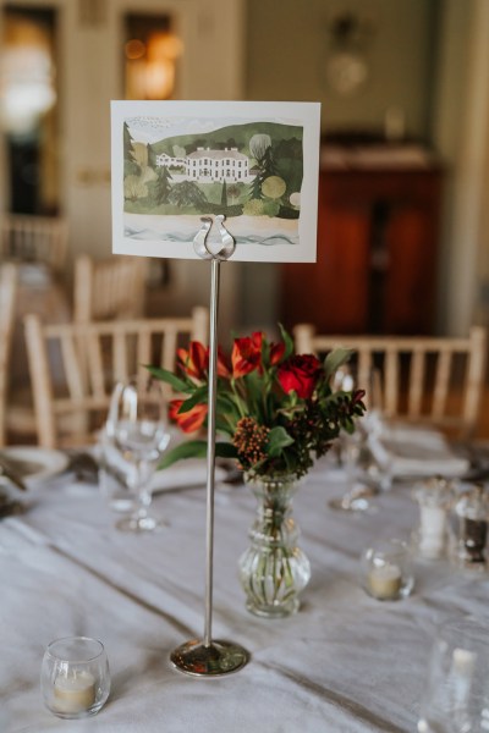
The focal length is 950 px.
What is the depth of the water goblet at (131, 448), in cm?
153.7
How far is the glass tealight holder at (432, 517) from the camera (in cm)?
137.6
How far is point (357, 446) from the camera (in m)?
1.573
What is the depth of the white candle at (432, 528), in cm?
137.4
